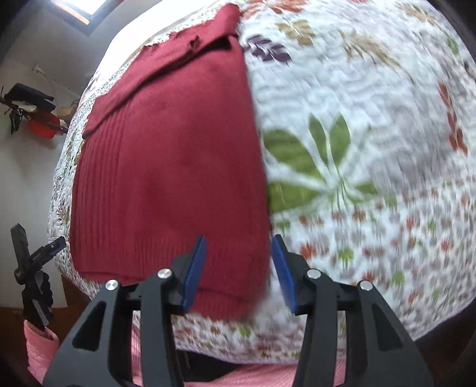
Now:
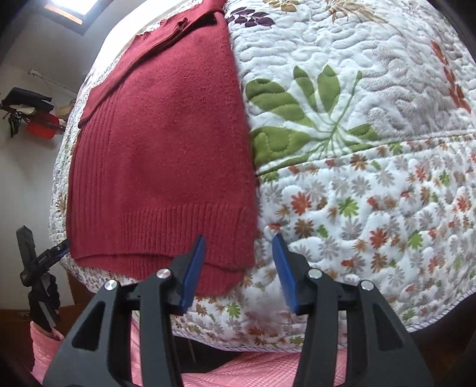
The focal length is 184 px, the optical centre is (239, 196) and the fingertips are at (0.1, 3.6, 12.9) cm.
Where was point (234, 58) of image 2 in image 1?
[251, 98]
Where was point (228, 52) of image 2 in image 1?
[245, 89]
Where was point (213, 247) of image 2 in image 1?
[228, 281]
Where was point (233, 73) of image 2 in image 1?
[251, 117]
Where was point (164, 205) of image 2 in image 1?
[179, 237]
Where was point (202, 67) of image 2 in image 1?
[218, 102]
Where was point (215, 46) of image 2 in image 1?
[231, 79]
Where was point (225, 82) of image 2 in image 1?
[243, 126]
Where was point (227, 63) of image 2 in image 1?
[244, 102]
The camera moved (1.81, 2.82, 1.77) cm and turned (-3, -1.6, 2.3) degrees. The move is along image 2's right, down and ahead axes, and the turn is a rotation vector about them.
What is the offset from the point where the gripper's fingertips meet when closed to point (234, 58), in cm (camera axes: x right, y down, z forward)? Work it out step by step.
Match in image 1: (251, 98)
Lens distortion: too large to triangulate
Estimated depth ≈ 14.6 cm
Right of the camera ≈ -0.5 cm
Down from the camera ≈ -13.8 cm
From the fingertips = (right, down, depth) − fingertips = (-0.5, -13.8, 14.6) − (0.1, 3.6, 12.9) = (-0.6, -17.4, 1.7) cm
Between the fingers? no
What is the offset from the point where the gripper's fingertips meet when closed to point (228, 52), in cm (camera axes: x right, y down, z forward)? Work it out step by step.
Match in image 1: (245, 89)
Lens distortion: too large to triangulate
Estimated depth ≈ 14.3 cm
Right of the camera ≈ -1.1 cm
Down from the camera ≈ -14.5 cm
From the fingertips = (right, down, depth) − fingertips = (-1.1, -14.5, 14.3) − (0.1, 3.6, 12.9) = (-1.2, -18.1, 1.4) cm
Between the fingers? no
